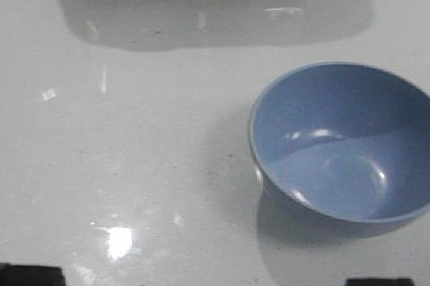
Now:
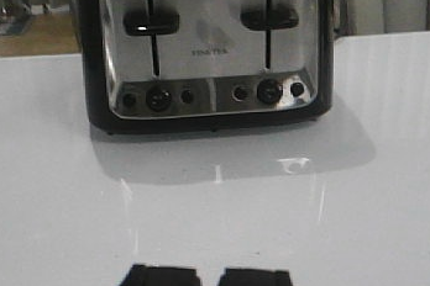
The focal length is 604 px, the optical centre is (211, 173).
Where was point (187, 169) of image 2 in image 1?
[163, 29]
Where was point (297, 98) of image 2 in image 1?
out of view
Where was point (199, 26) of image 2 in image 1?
out of view
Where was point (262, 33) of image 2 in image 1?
out of view
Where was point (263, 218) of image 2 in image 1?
[243, 109]
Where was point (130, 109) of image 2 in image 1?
out of view
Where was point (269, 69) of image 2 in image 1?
out of view
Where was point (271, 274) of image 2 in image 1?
on the gripper
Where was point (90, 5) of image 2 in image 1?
out of view
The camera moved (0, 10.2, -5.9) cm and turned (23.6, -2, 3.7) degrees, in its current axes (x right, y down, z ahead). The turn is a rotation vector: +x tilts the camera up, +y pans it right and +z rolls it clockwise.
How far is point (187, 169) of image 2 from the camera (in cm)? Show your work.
Same point in image 1: (163, 29)
Lens distortion: small
Without the rotation = (163, 29) rotated by (-23.6, 2, -3.7) degrees = (184, 284)
Shift in y = 284 - 169 = 115 px
Pixels from centre = 284 - 173 = 111 px
Depth = (focal length × move down - pixels from centre × move ahead) / shift = (604 × 10.2 - 111 × (-5.9)) / 115 = (6160.8 - (-654.9)) / 115 = 6815.7 / 115 = 59.3 cm
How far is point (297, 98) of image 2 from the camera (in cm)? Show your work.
Same point in image 1: out of view, so can't triangulate
Depth by eye ≈ 63.5 cm
